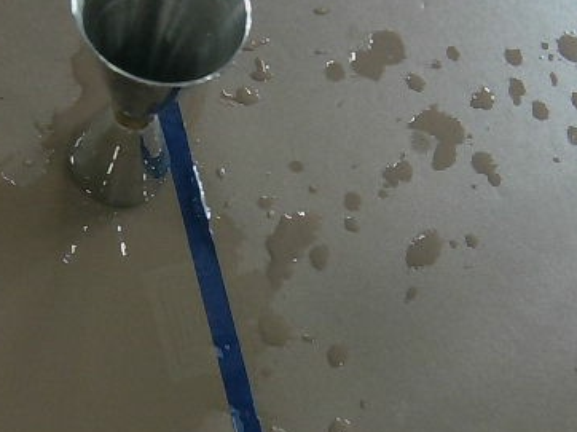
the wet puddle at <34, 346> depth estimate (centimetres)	27.4
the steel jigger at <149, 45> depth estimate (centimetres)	23.3
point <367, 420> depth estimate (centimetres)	30.8
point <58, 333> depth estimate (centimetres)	27.8
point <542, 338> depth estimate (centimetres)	34.6
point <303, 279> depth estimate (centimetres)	31.6
